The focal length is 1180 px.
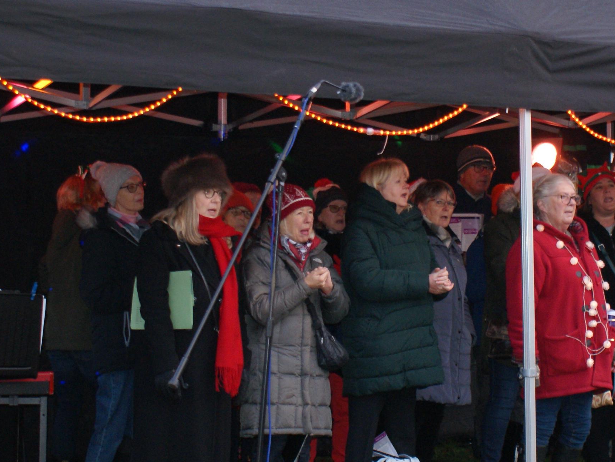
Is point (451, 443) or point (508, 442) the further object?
point (451, 443)

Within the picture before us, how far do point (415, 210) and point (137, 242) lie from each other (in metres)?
1.39

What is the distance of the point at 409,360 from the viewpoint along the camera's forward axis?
562 cm

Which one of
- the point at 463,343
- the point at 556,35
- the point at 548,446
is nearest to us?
the point at 556,35

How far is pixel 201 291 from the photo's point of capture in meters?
5.32

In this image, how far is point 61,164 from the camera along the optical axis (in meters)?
7.35

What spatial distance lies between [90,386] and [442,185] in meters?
2.25

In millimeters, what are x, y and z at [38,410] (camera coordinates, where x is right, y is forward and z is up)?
(-1427, 6389, -953)

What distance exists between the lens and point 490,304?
257 inches

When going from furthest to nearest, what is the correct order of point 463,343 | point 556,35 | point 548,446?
point 548,446 → point 463,343 → point 556,35

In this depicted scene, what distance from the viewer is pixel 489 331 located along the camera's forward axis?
6437 mm

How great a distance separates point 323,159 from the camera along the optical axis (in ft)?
26.5

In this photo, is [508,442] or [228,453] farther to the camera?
[508,442]

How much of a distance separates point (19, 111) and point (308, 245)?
2.47 meters

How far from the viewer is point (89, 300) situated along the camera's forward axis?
5.81 meters

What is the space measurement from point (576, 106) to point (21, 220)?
353cm

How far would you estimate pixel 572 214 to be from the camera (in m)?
5.91

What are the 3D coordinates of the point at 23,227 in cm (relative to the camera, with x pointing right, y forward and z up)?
(-172, 727, 2)

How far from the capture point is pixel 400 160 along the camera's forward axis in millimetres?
6884

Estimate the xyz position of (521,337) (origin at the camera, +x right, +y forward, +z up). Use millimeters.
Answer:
(1045, 5714, -516)

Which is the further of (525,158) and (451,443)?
(451,443)

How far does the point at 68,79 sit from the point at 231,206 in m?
1.83

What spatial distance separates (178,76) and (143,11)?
289 millimetres
